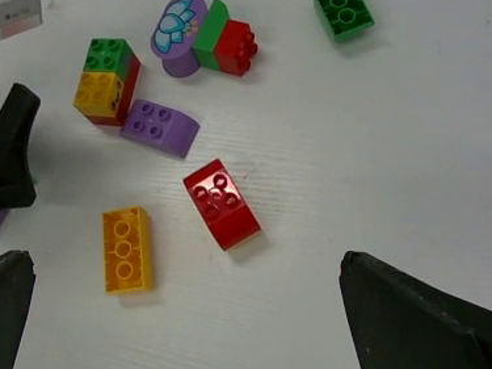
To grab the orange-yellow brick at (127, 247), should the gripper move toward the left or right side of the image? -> left
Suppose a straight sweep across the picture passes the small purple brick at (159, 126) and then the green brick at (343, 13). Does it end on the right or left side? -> right
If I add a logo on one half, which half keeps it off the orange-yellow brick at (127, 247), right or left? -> right
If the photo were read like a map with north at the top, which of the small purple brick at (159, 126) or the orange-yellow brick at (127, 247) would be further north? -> the small purple brick
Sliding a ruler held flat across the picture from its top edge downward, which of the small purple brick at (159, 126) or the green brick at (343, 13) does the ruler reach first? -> the green brick
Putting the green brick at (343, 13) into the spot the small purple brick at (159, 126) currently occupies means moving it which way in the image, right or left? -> left
